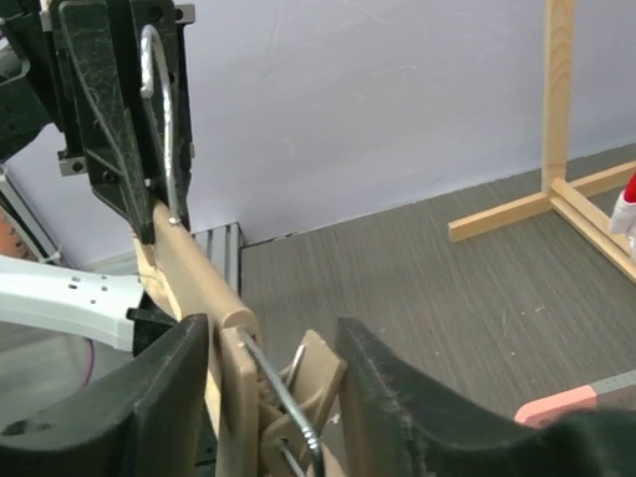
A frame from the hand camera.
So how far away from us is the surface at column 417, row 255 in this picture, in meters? 0.697
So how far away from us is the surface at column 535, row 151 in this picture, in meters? 0.836
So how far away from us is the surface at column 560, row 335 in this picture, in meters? 0.552
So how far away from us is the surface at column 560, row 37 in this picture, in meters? 0.571
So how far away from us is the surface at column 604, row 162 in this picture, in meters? 0.752
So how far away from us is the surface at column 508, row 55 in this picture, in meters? 0.744
